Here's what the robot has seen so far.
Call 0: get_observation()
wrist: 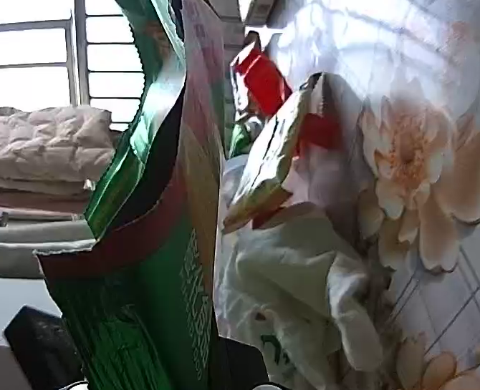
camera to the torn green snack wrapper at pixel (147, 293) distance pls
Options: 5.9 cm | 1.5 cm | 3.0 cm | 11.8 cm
5.9 cm
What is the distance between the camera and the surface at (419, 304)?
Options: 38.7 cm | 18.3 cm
18.3 cm
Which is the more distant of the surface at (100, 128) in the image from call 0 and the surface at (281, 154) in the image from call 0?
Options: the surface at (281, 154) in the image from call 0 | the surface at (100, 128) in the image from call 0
the surface at (100, 128) in the image from call 0
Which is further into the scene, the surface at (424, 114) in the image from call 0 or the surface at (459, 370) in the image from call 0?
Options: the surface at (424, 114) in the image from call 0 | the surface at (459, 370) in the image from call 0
the surface at (424, 114) in the image from call 0
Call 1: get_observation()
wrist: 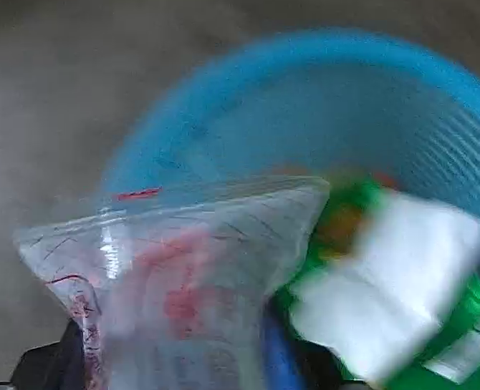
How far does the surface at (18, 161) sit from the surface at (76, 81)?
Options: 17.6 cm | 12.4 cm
12.4 cm
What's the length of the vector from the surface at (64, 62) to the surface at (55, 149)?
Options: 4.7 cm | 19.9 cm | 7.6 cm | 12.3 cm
12.3 cm
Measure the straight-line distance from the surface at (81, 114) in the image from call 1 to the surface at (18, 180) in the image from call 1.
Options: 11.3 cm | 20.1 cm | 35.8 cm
11.3 cm
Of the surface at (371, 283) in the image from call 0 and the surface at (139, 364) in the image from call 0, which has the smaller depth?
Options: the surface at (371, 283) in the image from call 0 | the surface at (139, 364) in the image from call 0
the surface at (139, 364) in the image from call 0
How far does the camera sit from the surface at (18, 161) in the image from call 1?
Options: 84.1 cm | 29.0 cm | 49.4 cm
49.4 cm
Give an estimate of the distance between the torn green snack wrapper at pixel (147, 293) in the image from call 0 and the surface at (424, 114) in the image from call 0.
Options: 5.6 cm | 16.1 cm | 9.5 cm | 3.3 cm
16.1 cm
